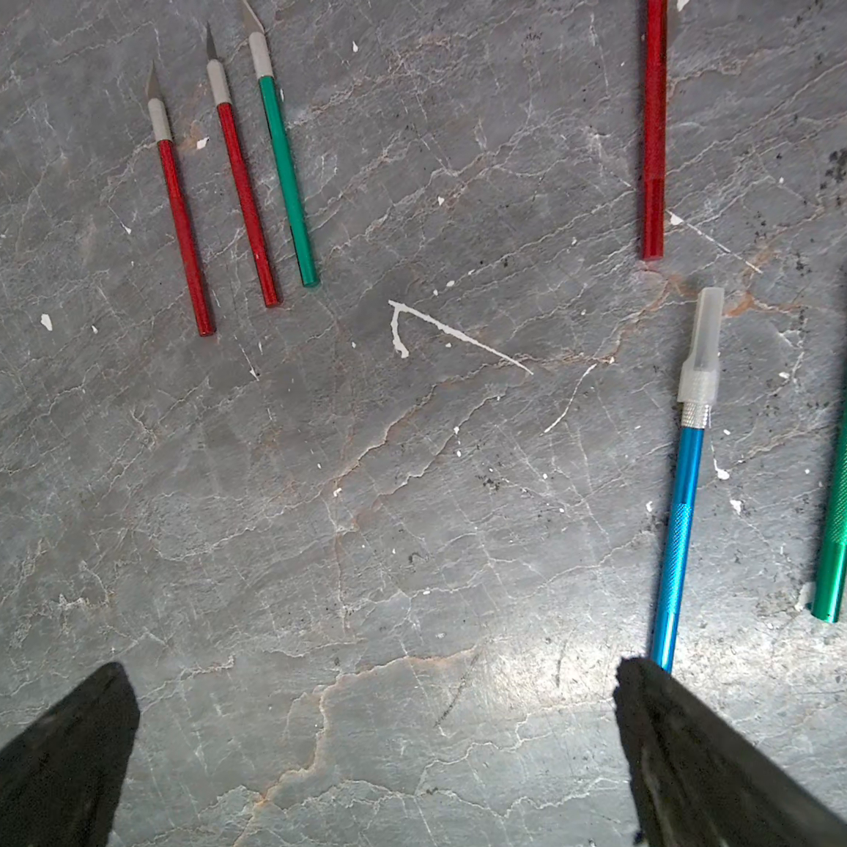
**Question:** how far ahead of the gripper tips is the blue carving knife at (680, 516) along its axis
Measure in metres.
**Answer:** 0.090 metres

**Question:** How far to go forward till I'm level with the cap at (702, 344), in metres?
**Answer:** 0.113 metres

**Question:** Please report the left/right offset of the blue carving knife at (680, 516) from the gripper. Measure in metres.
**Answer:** right by 0.116 metres

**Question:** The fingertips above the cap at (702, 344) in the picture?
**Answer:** no

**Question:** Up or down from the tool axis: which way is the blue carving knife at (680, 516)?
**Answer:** down

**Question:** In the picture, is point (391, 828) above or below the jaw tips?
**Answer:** below

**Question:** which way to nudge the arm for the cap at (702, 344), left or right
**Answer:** right

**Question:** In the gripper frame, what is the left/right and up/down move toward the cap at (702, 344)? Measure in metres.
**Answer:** right by 0.121 metres and up by 0.029 metres

